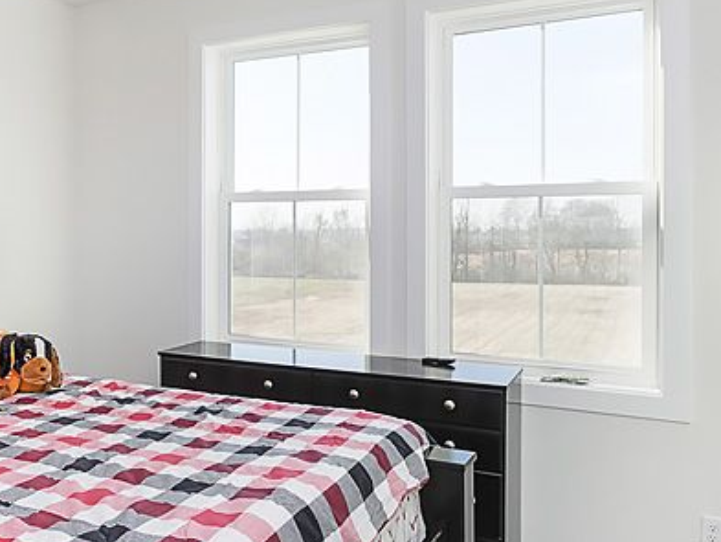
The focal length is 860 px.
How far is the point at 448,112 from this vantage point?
3.67 meters

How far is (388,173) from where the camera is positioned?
12.1 ft

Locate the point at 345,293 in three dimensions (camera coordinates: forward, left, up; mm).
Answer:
(3915, 83, -97)

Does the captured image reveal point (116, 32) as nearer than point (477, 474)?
No

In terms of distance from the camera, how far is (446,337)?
3.69m

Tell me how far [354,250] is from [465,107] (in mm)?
781

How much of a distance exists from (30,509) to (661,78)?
8.75 ft

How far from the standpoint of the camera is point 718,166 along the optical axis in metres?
3.22

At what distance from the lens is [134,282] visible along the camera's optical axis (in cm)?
420

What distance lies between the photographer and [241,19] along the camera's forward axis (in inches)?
155

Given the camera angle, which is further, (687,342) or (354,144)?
(354,144)

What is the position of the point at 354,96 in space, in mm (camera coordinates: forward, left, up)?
(3854, 39, 782)

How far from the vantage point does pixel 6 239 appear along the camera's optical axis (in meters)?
3.88

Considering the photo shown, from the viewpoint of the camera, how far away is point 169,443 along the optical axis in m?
2.25

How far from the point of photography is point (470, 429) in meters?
3.09

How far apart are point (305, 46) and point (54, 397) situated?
2.03m

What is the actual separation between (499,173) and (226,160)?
135 centimetres

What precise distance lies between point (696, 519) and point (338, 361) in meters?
1.37

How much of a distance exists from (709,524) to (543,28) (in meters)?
1.93

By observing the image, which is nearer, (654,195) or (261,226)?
(654,195)

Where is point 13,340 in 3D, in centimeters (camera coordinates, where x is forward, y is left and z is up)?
(284, 121, -24)
